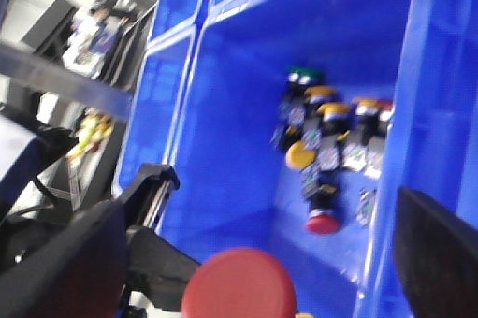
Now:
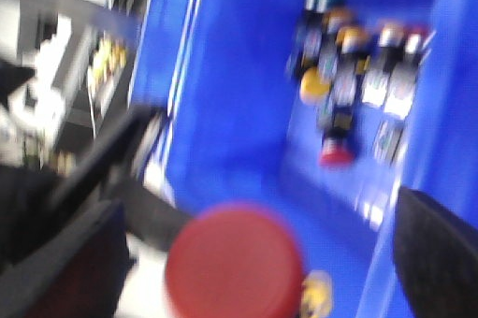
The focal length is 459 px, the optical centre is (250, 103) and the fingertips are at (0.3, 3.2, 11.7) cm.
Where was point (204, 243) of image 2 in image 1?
[214, 279]
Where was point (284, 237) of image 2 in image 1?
[280, 269]
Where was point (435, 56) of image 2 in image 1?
[398, 122]
